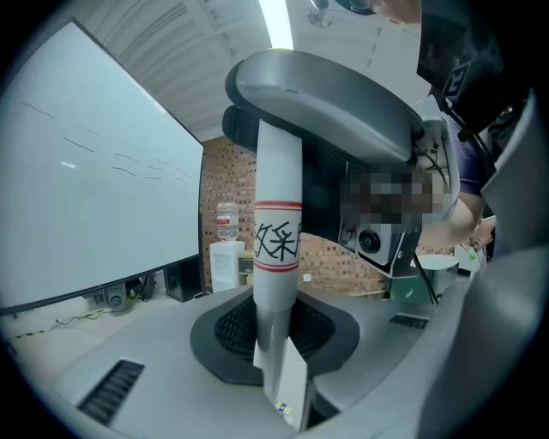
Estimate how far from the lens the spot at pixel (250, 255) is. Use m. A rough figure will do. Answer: about 1.3 m
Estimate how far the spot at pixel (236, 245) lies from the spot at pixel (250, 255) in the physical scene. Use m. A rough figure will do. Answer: about 0.2 m
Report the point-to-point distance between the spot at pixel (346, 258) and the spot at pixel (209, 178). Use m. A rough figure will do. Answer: about 2.1 m
